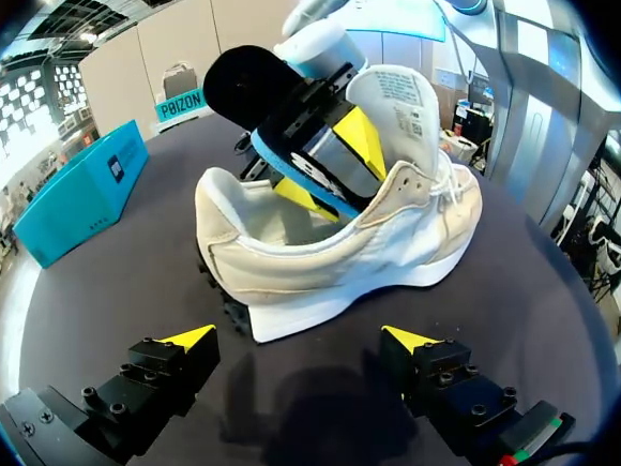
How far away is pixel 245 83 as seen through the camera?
142 mm

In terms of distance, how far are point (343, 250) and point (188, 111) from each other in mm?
1728

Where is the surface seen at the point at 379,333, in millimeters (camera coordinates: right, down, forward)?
(55, 78, 159)

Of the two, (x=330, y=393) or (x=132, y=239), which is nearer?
(x=330, y=393)

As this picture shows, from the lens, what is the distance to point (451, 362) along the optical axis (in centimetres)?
6.2

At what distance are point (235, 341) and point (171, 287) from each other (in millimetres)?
99

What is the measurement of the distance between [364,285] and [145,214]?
0.356 m

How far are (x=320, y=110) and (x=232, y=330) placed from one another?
185 millimetres

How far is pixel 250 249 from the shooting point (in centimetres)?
10.9

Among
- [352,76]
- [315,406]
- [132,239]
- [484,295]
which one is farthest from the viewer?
[132,239]

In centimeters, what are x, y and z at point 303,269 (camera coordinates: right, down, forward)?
(-0.4, 1.9, 11.7)

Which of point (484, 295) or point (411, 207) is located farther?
point (484, 295)

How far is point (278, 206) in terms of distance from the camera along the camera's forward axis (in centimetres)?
17.0

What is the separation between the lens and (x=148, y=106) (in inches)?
62.51

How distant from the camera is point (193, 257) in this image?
0.230 metres

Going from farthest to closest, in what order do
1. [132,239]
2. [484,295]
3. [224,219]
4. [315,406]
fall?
1. [132,239]
2. [484,295]
3. [315,406]
4. [224,219]

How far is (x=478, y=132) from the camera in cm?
172.7

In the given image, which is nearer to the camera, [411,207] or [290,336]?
[411,207]

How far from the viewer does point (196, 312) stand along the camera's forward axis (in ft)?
0.594

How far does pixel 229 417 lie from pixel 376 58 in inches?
105.66

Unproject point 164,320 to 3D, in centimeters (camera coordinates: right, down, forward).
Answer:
(-14.1, 8.4, 17.3)

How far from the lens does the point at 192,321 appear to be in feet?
0.570

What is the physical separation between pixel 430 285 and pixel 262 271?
0.510ft
